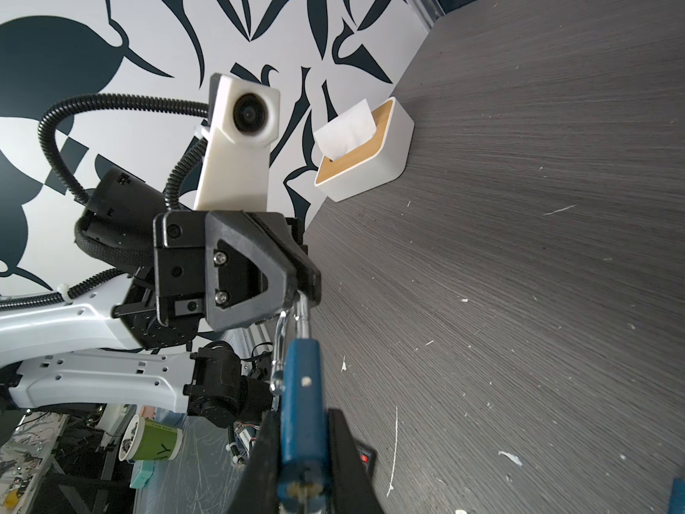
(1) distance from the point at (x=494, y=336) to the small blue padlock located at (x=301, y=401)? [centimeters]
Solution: About 27 centimeters.
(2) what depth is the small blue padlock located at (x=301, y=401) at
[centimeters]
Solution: Looks like 8 centimeters.
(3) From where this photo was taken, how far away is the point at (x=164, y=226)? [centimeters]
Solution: Depth: 15 centimeters.
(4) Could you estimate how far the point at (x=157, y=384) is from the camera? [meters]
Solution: Depth: 0.35 meters.
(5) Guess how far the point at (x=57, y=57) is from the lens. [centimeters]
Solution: Close to 41 centimeters.
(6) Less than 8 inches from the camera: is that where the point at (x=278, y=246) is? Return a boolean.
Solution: True
